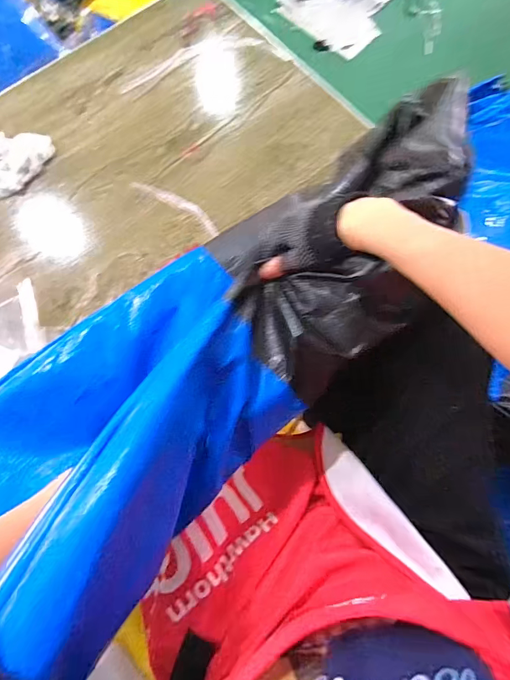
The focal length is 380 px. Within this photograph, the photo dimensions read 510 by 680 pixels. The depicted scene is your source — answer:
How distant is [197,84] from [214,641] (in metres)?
0.679

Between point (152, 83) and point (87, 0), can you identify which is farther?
point (87, 0)

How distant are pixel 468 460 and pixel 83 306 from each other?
18.72 inches

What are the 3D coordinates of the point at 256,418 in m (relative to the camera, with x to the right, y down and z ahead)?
(0.001, 0.078, 0.398)

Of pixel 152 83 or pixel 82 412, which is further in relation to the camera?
pixel 152 83

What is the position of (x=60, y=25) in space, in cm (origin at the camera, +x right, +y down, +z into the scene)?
(-46.5, -75.4, 83.4)

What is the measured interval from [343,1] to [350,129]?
1018 mm

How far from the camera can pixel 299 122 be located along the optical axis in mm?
520

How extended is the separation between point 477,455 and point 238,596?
11.69 inches

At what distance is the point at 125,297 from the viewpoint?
0.432 metres

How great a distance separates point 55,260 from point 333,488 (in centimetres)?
44.1

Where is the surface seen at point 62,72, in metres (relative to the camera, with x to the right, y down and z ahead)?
(-0.286, -0.397, 0.524)

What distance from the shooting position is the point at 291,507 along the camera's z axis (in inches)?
18.80

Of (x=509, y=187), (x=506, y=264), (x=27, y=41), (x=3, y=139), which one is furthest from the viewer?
(x=509, y=187)

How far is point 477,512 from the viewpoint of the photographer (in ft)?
1.407

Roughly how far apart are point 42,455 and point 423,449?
0.420 meters

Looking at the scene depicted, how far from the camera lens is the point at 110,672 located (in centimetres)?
78.8

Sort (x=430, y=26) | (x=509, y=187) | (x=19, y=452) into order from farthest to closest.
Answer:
(x=430, y=26)
(x=509, y=187)
(x=19, y=452)

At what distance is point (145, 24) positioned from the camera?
55.3 centimetres

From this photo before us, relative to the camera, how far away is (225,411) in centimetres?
37.9

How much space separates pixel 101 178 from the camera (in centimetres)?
49.0

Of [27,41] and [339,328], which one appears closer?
[339,328]

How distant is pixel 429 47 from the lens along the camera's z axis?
1.102 m
